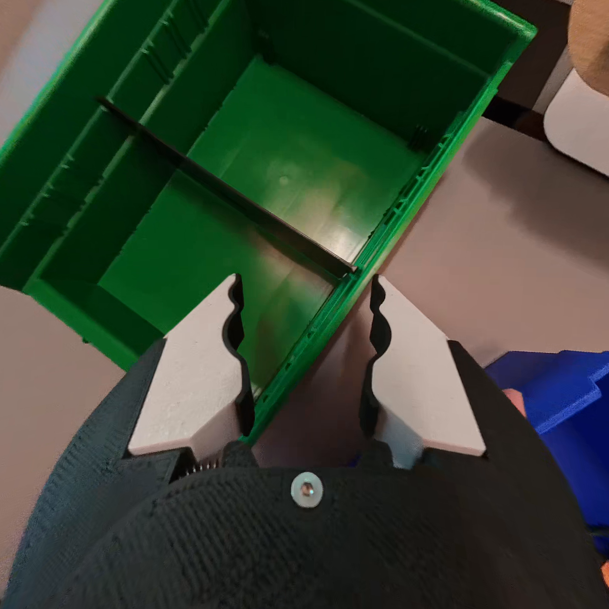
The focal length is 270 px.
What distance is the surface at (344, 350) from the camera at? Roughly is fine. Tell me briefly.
The camera is 24 centimetres from the surface at (344, 350).
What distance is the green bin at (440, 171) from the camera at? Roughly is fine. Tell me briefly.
The camera is 13 centimetres from the green bin at (440, 171).
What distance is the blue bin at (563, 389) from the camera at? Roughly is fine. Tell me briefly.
The camera is 14 centimetres from the blue bin at (563, 389).
